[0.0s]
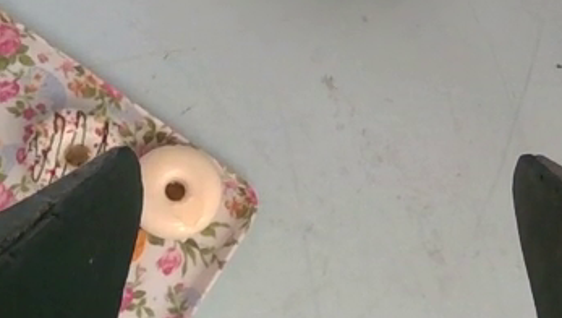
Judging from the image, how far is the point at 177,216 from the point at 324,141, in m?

roughly 0.143m

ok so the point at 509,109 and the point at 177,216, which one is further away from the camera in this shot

The point at 509,109 lies farther out.

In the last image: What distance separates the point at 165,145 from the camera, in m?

The point at 165,145 sits about 0.553m away.

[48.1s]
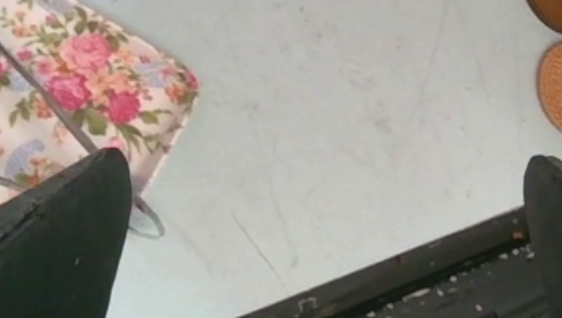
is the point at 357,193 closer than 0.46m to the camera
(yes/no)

no

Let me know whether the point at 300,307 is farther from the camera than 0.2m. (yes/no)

yes

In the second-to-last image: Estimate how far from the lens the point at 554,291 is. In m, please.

Roughly 0.121m.

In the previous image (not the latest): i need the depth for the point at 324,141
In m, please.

The point at 324,141 sits about 0.585m away.

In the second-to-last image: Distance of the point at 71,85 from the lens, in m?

0.544m from the camera.

